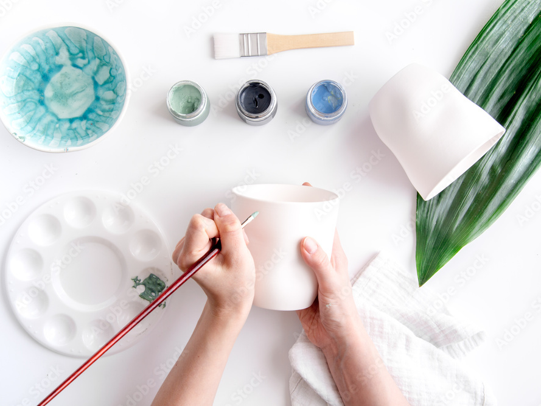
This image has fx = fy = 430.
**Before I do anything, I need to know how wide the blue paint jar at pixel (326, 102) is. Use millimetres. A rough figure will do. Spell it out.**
Forty-two millimetres.

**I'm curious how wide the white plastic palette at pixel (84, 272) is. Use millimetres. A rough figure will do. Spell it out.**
One hundred seventy-three millimetres.

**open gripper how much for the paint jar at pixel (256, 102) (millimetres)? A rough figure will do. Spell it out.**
Forty millimetres.

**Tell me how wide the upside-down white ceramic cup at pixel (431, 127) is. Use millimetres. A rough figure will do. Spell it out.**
One hundred seven millimetres.

